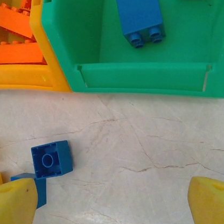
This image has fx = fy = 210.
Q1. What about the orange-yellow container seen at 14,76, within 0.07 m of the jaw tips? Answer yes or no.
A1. No

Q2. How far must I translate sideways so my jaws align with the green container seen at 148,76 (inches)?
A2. My estimate is 1.1 in right.

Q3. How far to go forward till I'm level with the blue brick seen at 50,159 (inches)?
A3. 3.8 in.

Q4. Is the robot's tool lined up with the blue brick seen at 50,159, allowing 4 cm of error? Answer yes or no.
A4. No

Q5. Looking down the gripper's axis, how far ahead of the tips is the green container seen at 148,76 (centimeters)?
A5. Estimated 7.8 cm.

